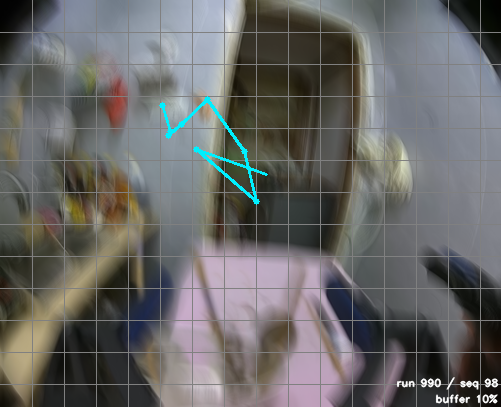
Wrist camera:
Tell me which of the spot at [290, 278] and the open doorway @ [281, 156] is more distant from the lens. open doorway @ [281, 156]
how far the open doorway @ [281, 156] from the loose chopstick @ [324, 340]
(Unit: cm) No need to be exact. 201
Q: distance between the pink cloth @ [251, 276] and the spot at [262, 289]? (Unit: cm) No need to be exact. 6
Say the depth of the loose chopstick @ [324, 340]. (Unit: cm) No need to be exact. 30
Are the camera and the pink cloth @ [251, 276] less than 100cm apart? yep
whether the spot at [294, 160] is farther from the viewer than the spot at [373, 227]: yep
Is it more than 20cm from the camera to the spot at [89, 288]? yep
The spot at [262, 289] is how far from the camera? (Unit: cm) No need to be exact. 45
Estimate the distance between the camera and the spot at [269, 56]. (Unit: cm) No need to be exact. 154
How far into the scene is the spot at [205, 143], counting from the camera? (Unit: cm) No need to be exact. 75
